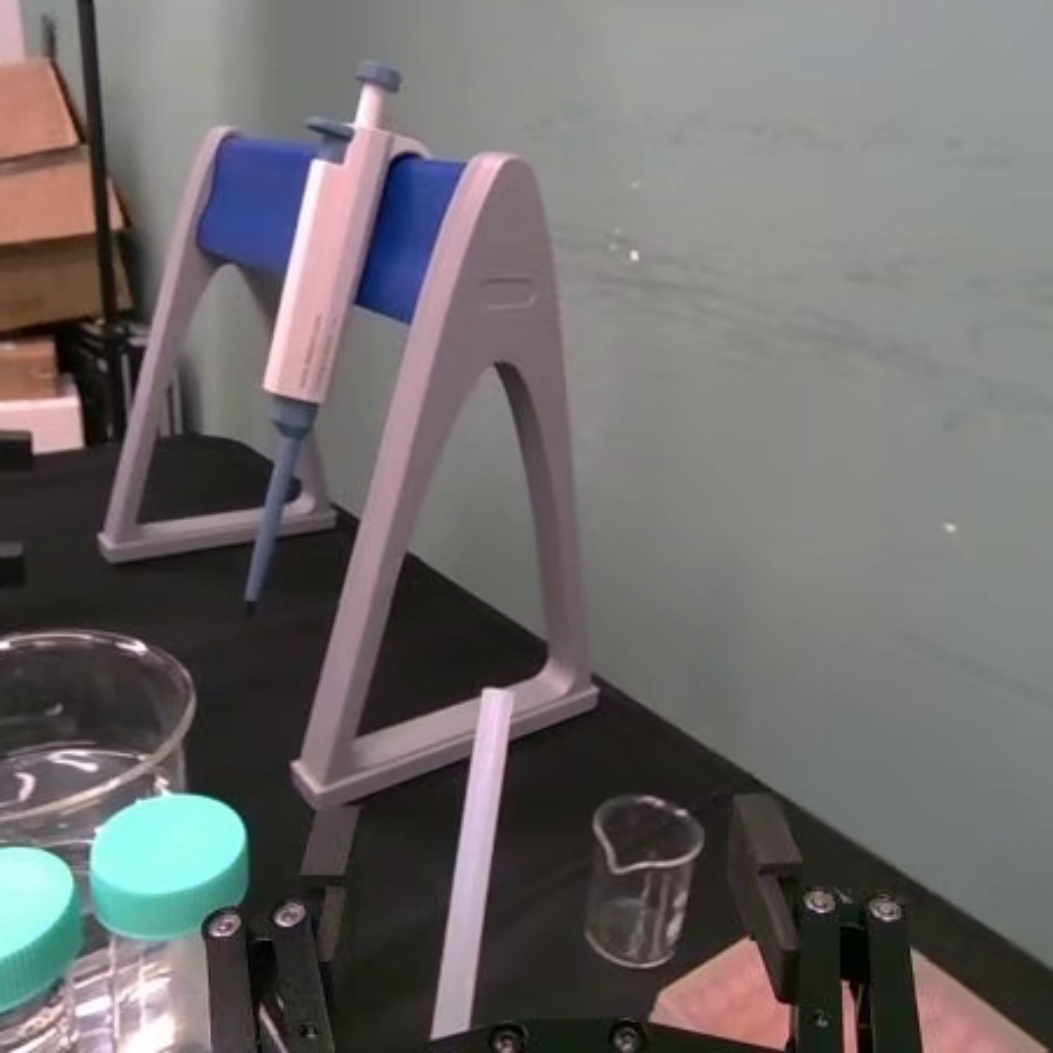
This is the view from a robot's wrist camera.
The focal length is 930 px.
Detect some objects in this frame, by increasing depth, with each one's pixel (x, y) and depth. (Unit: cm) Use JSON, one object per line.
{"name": "white plastic strip", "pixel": [459, 962], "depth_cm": 17.7}
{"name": "bottle with teal cap", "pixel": [160, 866], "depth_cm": 20.1}
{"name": "small glass beaker", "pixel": [649, 848], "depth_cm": 35.3}
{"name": "gray pipette stand", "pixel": [487, 298], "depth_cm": 36.3}
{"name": "pipette", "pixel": [345, 186], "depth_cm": 38.7}

